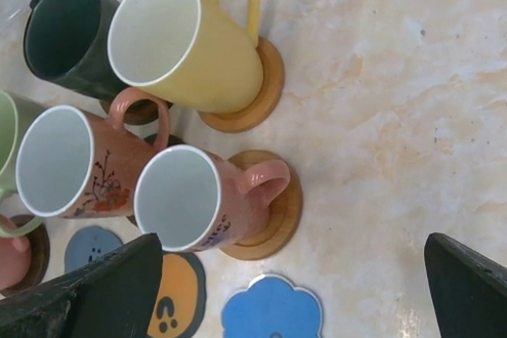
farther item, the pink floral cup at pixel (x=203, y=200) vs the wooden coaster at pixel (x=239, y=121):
The wooden coaster.
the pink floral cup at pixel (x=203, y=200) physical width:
6 centimeters.
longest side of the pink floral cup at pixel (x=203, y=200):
9 centimeters.
